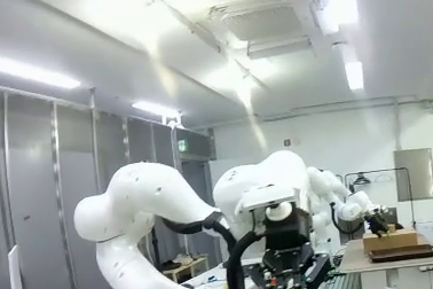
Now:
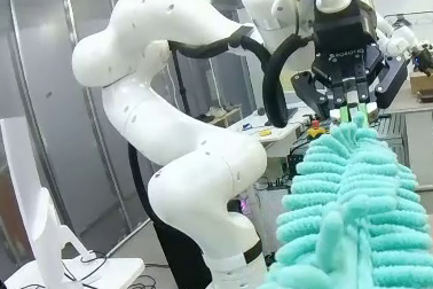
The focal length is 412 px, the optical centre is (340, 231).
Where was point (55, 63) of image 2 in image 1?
[37, 190]
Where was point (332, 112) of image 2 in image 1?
out of view
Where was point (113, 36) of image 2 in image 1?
[110, 202]
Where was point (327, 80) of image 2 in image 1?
[272, 270]
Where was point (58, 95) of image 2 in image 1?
[36, 221]
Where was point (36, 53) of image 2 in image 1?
[21, 176]
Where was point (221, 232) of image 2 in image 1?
out of view
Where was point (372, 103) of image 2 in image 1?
out of view
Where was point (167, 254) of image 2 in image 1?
out of view
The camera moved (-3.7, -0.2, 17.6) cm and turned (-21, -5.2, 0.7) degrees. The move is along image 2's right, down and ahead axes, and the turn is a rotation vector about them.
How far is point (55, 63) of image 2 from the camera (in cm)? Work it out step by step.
Match in image 1: (37, 190)
Lens distortion: too large to triangulate
Depth by eye ≈ 249.1 cm
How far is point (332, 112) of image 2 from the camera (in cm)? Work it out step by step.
Match in image 1: out of view, so can't triangulate
Depth by eye ≈ 41.7 cm
